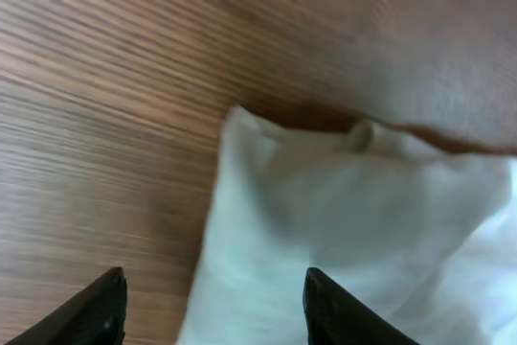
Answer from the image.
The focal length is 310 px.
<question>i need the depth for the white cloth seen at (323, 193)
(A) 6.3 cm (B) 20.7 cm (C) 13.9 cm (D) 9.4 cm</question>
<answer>C</answer>
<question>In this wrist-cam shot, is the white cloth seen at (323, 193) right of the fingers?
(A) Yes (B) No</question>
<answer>A</answer>
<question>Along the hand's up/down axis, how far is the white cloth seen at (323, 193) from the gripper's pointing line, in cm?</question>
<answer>0.3 cm up</answer>
